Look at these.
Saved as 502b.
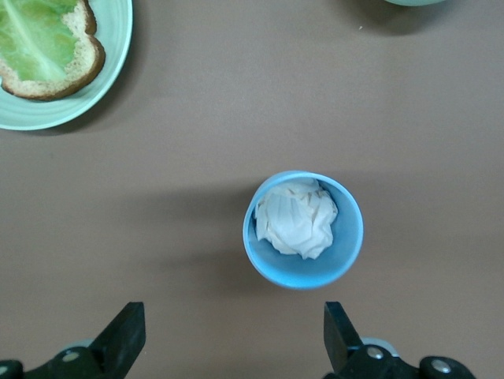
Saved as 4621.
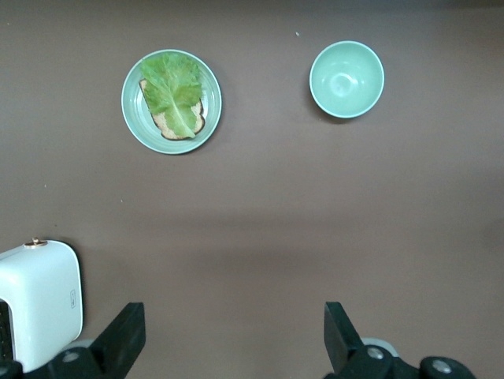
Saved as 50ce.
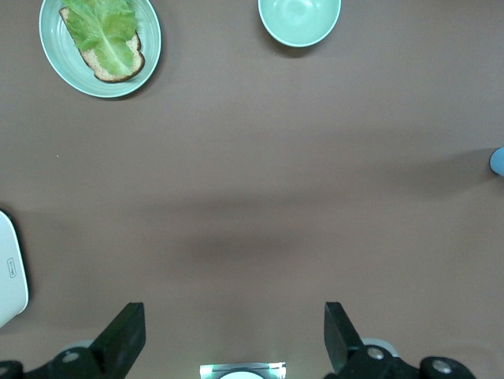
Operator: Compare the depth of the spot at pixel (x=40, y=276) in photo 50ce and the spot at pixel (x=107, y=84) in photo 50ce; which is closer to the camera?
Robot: The spot at pixel (x=107, y=84) in photo 50ce
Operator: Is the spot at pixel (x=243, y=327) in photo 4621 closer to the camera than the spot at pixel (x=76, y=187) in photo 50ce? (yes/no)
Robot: No
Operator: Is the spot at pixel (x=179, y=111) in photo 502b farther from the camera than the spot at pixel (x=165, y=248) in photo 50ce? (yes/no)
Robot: No
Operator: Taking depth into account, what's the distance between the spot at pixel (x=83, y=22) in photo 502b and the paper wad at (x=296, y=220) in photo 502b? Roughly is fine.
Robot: 10 in
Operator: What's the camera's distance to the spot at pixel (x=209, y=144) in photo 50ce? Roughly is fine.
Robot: 23 in
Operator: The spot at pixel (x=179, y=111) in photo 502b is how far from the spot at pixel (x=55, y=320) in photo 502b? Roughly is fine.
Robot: 10 in
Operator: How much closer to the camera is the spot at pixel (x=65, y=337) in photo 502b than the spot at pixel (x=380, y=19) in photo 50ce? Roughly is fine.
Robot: 9 in
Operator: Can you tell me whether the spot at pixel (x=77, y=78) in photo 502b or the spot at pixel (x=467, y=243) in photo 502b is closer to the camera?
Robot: The spot at pixel (x=77, y=78) in photo 502b
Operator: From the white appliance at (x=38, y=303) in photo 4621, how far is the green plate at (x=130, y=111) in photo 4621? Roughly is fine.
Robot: 15 in
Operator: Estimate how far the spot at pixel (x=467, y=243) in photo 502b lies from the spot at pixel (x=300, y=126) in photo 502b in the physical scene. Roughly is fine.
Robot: 8 in
